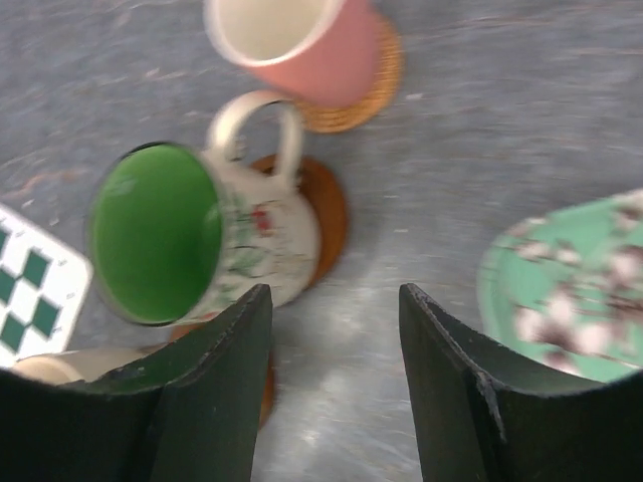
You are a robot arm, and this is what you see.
Is this statement false or true: the green-inside cup at pixel [156, 225] is not to the left of the small pink cup at pixel [304, 49]?
Answer: False
If you scatter-plot the objects' pixel coordinates on matplotlib's default y-up axes without inverting them, which of the small pink cup at pixel [304, 49] or the green-inside cup at pixel [156, 225] is plotted lower?
Answer: The small pink cup
To move the mint floral tray at pixel [624, 280] away from the middle of the image, do I slide it right or left?
Answer: Right
